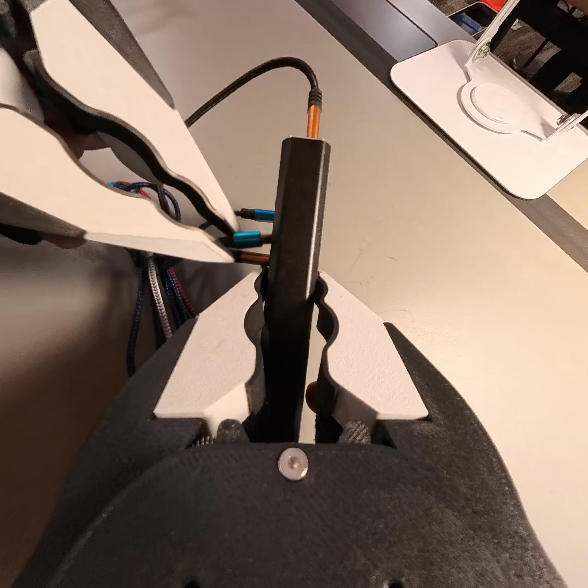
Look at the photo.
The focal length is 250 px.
Let me know the depth of the spot at x=7, y=24.
Answer:
about 77 mm
Depth-wise, the spot at x=344, y=213 or the spot at x=441, y=76: which comes first?
Answer:
the spot at x=344, y=213
Tell me how far into the scene the spot at x=397, y=161 sits, measured from the camera.
Answer:
about 257 mm
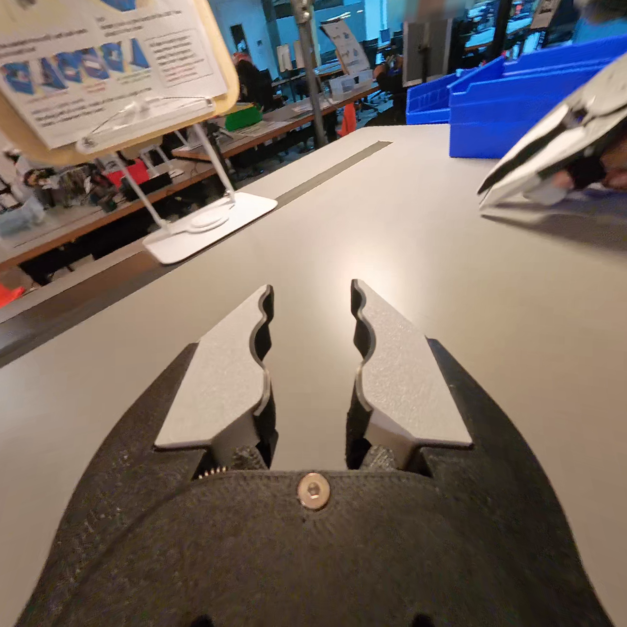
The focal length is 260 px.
Let me know the depth of the spot at x=197, y=108.
Answer:
about 420 mm
Depth-wise, the spot at x=28, y=217 or the spot at x=70, y=465: which comes first?
Answer:
the spot at x=70, y=465
Tell me how far into the scene the spot at x=286, y=354 sits, measured from the camera.
Answer:
about 238 mm
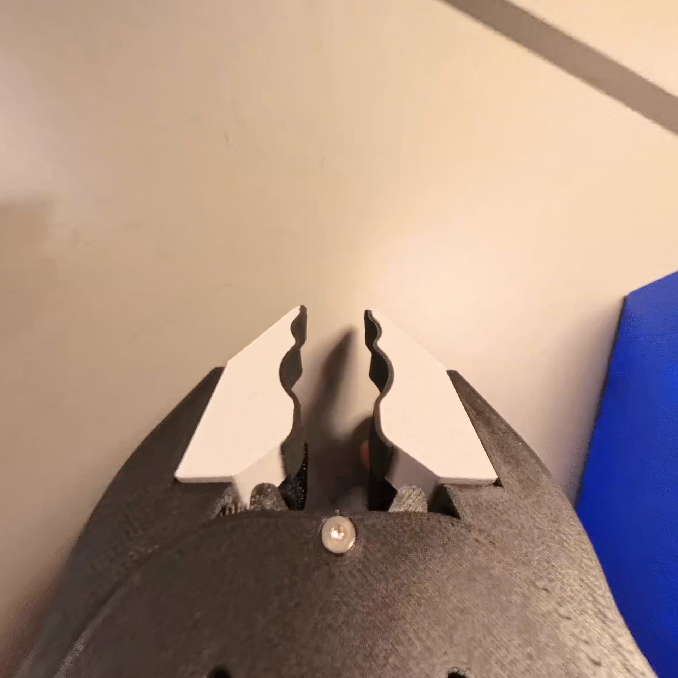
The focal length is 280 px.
Let me know the depth of the spot at x=304, y=61.
Answer:
about 206 mm
Depth-wise, the spot at x=485, y=301 or the spot at x=623, y=211: which comes first?
Answer:
the spot at x=485, y=301
Tell me how far into the scene the spot at x=286, y=329 sits, measured from the camera.
Answer:
about 115 mm
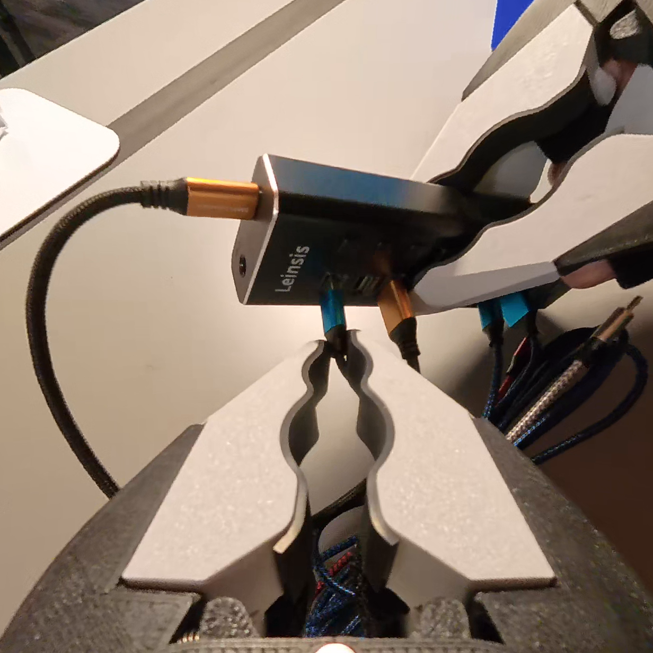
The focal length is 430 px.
Let me know the depth of the spot at x=170, y=597.
Answer:
about 58 mm
Depth-wise, the spot at x=111, y=89 or the spot at x=168, y=401: which comes first?
Answer:
the spot at x=168, y=401
Tell me how far into the scene the spot at x=636, y=49 sits, measured from the camera.
Answer:
about 142 mm
